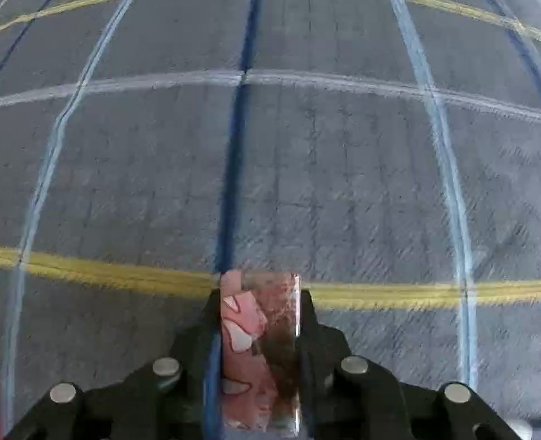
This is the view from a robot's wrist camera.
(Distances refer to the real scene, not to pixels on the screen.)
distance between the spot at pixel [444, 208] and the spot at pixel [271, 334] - 9.6 cm
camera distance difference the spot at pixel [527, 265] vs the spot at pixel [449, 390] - 6.1 cm
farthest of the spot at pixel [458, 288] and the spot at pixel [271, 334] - The spot at pixel [458, 288]
